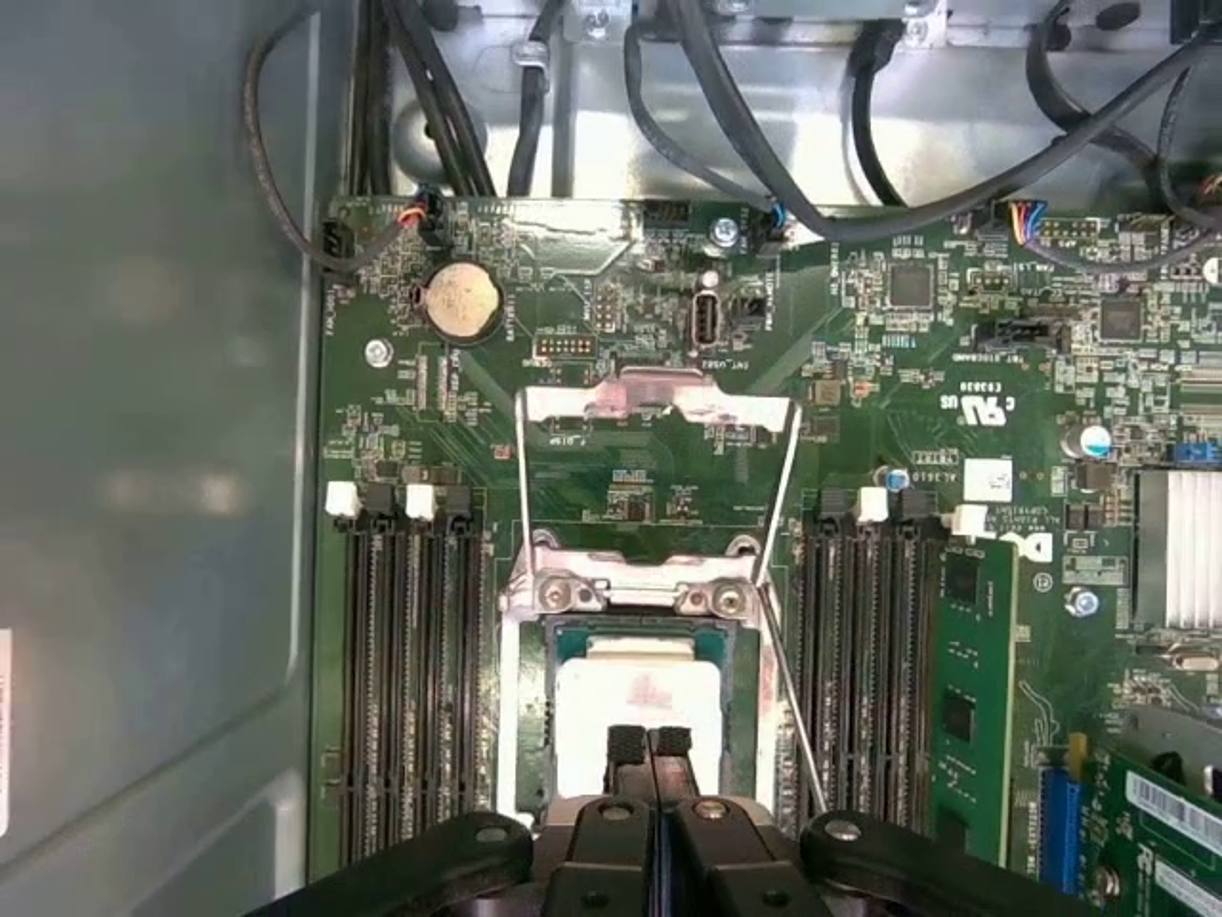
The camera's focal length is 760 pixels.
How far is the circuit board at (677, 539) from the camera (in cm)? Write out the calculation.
Physical size ~ 22.4 cm
Endpoints: (318, 537), (1135, 543)
Size in pixels = sqrt((1135 - 318)**2 + (543 - 537)**2) = 817 px
Distance from the camera = focal length * physical size / size in pixels = 760 * 22.4 / 817 = 20.8 cm
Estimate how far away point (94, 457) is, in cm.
12.4
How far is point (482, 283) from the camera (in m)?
0.203
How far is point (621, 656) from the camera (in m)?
0.199
